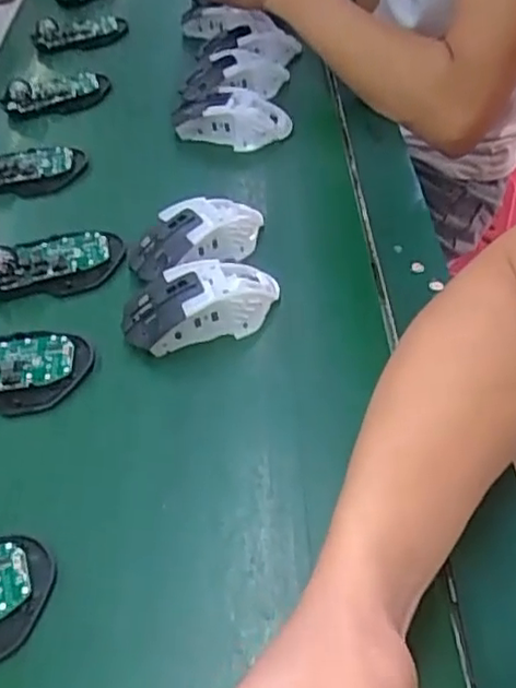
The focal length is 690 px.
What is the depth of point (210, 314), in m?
0.491
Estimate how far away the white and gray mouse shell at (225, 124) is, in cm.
67.8
